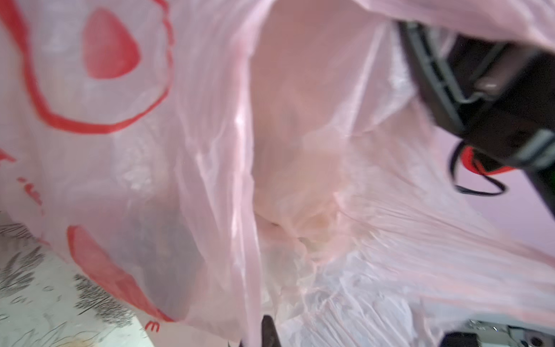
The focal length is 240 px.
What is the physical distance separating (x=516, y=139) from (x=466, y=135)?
19mm

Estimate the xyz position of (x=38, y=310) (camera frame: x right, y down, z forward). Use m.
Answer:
(-0.166, 0.088, 0.148)

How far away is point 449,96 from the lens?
0.13 meters

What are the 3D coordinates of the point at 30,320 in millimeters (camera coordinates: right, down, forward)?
(-167, 92, 144)

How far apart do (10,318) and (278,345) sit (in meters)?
0.19

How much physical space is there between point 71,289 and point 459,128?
0.28 metres

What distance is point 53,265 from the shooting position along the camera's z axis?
162 mm

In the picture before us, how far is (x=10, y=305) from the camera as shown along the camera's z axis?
139 mm

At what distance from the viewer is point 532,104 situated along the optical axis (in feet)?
0.42

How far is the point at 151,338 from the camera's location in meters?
0.20

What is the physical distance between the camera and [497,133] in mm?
131

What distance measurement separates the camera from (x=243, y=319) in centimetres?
8.5

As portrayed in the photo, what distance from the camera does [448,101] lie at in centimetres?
13.0

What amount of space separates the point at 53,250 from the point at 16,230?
2.5 cm

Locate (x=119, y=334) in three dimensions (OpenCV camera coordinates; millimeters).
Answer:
(-131, 124, 181)

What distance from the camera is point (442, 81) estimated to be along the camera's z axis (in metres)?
0.12
